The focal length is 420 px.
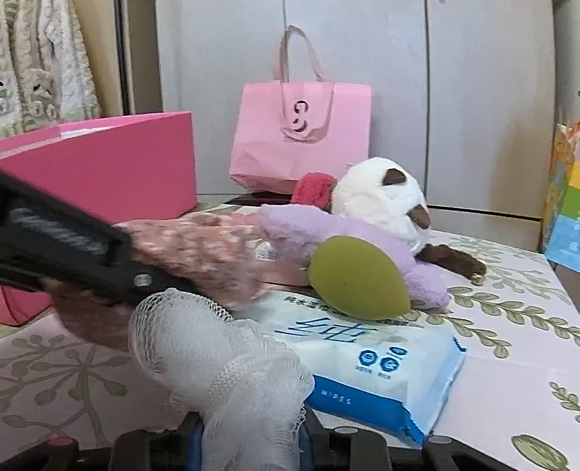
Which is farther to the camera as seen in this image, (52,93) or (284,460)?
(52,93)

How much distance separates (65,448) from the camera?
0.074m

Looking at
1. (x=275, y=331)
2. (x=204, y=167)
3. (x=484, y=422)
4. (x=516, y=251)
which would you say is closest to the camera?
(x=484, y=422)

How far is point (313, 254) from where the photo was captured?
230 millimetres

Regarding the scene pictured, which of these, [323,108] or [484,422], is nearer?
[484,422]

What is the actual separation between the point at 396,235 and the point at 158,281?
0.688 feet

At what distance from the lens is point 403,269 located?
9.94 inches

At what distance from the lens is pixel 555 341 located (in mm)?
228

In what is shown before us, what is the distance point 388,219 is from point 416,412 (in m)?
0.173

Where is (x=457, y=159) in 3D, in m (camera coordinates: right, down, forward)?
(0.426, -0.208, 1.026)

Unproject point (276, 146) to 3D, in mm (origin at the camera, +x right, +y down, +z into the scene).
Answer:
(-28, -205, 973)

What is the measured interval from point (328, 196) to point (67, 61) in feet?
3.593

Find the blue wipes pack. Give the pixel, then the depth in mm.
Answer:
[379, 364], 168 mm

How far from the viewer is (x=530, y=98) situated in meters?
0.933

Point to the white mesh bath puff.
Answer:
(219, 364)

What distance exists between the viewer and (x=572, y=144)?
2.097 ft

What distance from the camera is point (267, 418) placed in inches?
4.45

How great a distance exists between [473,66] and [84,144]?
964 mm

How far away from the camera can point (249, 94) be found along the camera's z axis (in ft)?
3.312
